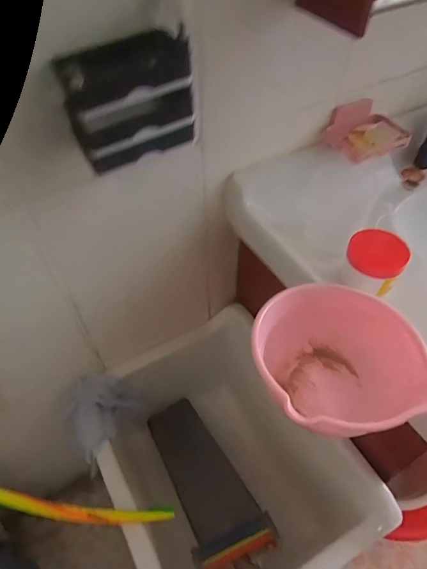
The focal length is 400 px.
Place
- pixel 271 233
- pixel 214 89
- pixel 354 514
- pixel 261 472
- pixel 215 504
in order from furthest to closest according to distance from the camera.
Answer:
1. pixel 261 472
2. pixel 354 514
3. pixel 215 504
4. pixel 271 233
5. pixel 214 89

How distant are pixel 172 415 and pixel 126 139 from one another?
2.241ft

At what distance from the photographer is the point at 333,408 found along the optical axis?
42.6cm

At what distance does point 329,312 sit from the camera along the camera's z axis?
0.472 metres

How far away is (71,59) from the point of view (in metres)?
0.395

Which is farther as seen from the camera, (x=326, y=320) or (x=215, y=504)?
(x=215, y=504)

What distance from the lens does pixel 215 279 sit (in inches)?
33.68

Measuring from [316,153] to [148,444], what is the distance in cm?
74.6

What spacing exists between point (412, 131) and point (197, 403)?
0.745m

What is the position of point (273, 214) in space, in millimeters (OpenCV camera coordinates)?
(97, -113, 644)

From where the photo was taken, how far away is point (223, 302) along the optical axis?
86.9 cm

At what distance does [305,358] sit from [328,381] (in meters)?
0.042

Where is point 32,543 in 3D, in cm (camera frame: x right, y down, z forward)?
(-45.9, 65.8, 101.2)

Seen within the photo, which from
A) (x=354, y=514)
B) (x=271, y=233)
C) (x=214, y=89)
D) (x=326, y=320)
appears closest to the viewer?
(x=326, y=320)

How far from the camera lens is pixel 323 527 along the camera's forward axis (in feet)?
2.660

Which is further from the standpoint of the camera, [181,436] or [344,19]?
[181,436]

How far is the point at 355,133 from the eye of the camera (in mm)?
655

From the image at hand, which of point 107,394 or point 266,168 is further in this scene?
point 107,394

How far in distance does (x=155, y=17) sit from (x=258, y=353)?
0.366 metres

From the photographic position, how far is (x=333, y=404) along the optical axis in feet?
1.405

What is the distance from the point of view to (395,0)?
1.452ft

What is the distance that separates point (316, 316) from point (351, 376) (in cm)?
7.8

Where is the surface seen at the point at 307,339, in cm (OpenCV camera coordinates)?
(11.4, 6.6, 48.5)
